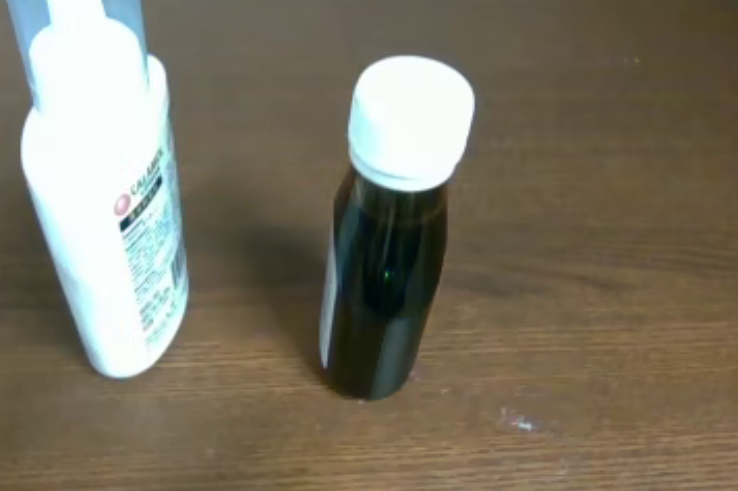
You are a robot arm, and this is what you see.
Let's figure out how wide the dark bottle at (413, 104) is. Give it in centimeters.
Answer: 3.2 centimeters
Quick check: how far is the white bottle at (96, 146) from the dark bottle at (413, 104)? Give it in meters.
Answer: 0.079 meters
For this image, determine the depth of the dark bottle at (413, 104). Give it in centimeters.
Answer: 16.3 centimeters
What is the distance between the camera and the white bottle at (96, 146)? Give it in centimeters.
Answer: 16.8 centimeters
